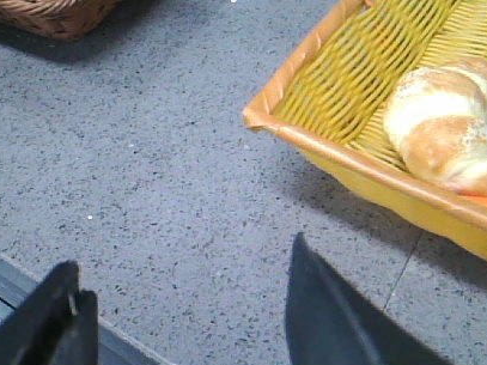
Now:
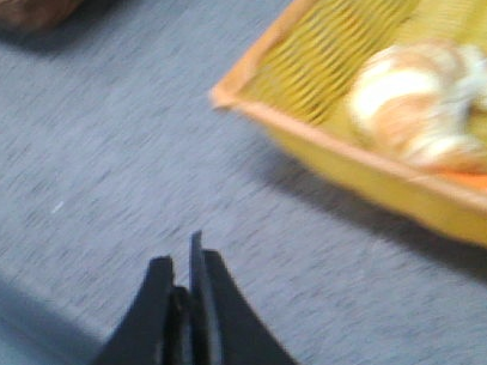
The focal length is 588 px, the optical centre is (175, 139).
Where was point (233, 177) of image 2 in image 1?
[264, 192]
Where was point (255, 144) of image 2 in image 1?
[285, 159]
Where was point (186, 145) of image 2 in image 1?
[215, 159]
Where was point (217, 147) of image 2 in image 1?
[246, 162]
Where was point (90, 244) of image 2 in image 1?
[121, 258]
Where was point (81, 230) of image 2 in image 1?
[113, 243]
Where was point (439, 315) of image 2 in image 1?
[474, 338]
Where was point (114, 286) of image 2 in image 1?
[146, 301]
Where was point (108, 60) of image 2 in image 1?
[136, 71]
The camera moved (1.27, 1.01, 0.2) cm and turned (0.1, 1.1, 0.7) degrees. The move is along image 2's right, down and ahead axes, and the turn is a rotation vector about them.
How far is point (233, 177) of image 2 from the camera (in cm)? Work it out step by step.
Match in image 1: (264, 192)
Lens distortion: small
Without the rotation = (264, 192) rotated by (-0.1, -1.1, -0.7) degrees = (253, 192)
Shift in x = 253 - 233 = 20 px
Pixels from centre = 253 - 175 = 78 px
Depth = (focal length * move right - pixels from centre * move ahead) / shift = (588 * 1.27 - 78 * 0.2) / 20 = (746.76 - 15.6) / 20 = 731.16 / 20 = 36.6 cm
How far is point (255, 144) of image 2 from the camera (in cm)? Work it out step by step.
Match in image 1: (285, 159)
Lens distortion: small
Without the rotation = (285, 159) rotated by (-0.1, -1.1, -0.7) degrees = (274, 159)
Shift in x = 274 - 255 = 19 px
Pixels from centre = 274 - 175 = 99 px
Depth = (focal length * move right - pixels from centre * move ahead) / shift = (588 * 1.27 - 99 * 0.2) / 19 = (746.76 - 19.8) / 19 = 726.96 / 19 = 38.3 cm
